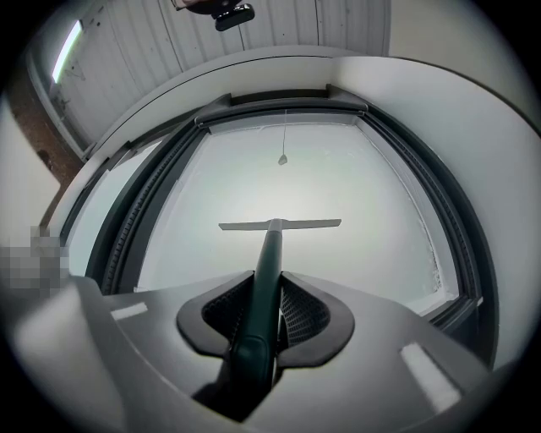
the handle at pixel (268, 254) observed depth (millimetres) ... 115
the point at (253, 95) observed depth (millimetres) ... 904
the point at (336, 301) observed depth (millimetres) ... 54
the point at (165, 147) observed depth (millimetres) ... 363
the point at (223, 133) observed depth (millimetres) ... 562
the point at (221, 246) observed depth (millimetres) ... 253
